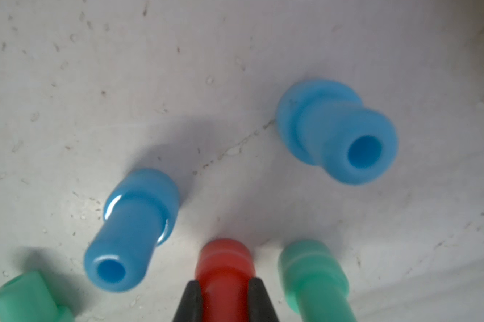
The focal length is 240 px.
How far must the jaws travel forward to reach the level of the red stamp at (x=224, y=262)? 0.7 centimetres
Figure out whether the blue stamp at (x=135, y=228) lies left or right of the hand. left
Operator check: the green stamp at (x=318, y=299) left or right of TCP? right
